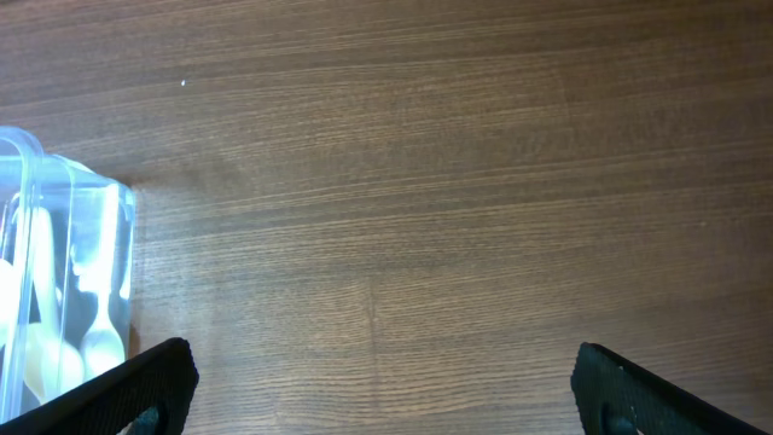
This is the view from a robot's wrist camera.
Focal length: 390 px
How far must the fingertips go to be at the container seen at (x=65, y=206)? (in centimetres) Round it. 33
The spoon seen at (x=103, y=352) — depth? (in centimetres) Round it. 29
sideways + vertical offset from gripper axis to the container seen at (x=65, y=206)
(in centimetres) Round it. 25 left, 5 down
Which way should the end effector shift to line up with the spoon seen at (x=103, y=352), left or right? left
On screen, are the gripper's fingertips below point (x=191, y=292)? yes
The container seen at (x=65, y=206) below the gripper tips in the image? no
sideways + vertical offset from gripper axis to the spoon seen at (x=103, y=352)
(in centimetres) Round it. 21 left, 14 down
